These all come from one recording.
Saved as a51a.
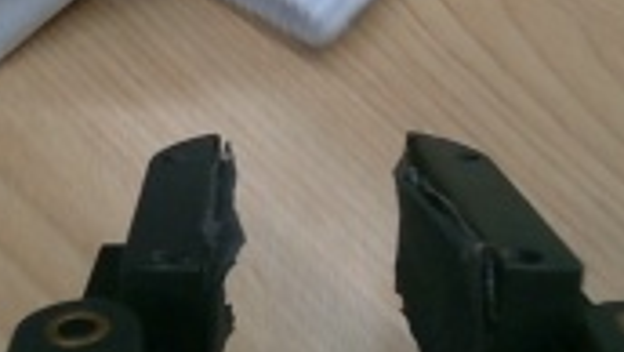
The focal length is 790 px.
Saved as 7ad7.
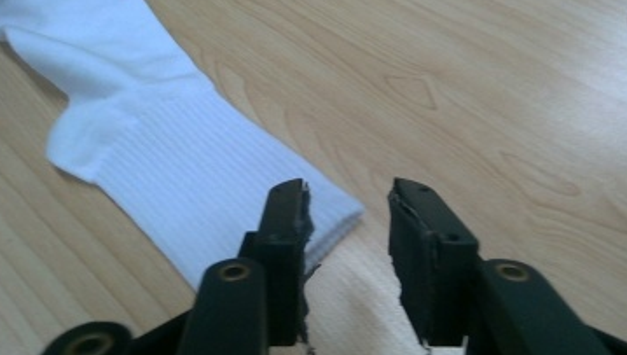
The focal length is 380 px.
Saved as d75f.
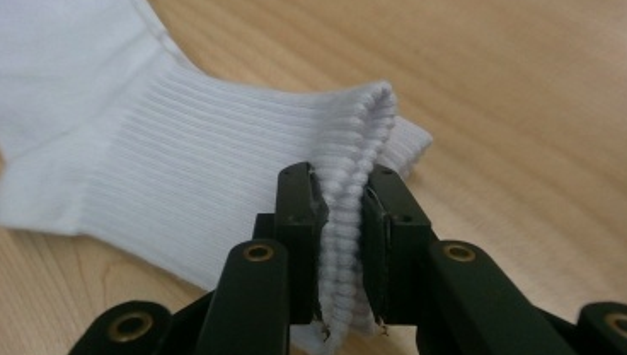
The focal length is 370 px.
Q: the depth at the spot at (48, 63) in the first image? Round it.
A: 7 in
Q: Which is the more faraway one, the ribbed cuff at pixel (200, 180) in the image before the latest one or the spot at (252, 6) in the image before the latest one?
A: the spot at (252, 6) in the image before the latest one
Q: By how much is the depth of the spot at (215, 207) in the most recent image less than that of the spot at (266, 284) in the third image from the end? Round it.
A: 1 in
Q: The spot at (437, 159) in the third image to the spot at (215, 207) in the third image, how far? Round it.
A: 3 in
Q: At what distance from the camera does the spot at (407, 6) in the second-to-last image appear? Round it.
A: 9 in
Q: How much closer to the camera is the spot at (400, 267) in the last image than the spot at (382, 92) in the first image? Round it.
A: 3 in
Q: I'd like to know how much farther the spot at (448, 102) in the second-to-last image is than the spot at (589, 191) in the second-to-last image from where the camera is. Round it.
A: 1 in
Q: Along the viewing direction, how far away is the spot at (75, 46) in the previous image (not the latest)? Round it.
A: 8 in
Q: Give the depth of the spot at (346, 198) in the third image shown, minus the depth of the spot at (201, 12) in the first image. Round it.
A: -3 in
